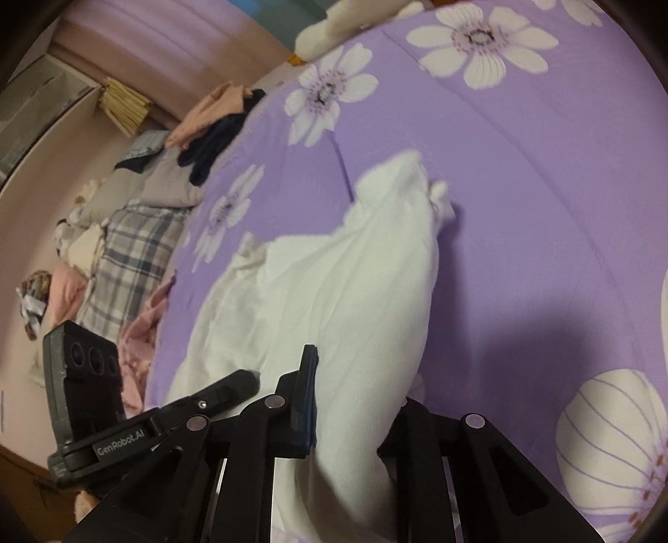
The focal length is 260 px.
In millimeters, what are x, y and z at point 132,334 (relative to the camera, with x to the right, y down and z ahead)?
(-482, 113, 476)

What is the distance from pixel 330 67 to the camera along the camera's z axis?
1.205 feet

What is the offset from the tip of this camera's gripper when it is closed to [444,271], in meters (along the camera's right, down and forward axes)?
(0.067, -0.046, 0.020)

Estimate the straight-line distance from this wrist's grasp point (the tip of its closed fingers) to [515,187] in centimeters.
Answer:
16.2

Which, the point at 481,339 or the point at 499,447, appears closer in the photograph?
the point at 499,447

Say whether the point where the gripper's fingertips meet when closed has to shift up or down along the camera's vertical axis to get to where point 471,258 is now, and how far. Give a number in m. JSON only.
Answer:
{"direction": "up", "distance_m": 0.054}

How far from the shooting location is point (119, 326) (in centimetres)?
58.4

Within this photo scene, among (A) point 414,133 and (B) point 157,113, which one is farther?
(B) point 157,113

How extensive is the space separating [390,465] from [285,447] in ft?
0.113

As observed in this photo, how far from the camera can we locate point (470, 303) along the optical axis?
0.426ft

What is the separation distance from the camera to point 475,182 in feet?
0.518

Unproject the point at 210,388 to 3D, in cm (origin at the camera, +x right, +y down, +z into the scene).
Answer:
(-7.5, 6.2, 13.7)

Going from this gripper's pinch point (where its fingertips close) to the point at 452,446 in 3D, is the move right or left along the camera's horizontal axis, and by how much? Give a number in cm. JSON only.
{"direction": "right", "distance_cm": 3.7}

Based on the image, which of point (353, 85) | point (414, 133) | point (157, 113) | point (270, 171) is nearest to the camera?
point (414, 133)

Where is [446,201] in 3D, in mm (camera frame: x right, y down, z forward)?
(70, -53, 143)

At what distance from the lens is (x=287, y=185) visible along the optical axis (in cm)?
35.8

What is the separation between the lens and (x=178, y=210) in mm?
812

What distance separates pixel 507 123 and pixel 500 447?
24.0 centimetres

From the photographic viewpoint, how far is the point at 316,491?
66 millimetres

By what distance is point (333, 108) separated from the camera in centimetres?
35.8

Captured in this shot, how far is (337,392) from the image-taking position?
8.6 centimetres

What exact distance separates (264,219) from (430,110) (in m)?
0.266

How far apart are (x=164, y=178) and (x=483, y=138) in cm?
99.6

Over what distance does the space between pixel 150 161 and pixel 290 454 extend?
1460 millimetres

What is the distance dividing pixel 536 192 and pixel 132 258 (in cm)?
96.6

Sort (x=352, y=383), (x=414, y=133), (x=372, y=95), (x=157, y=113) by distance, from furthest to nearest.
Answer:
(x=157, y=113) → (x=372, y=95) → (x=414, y=133) → (x=352, y=383)
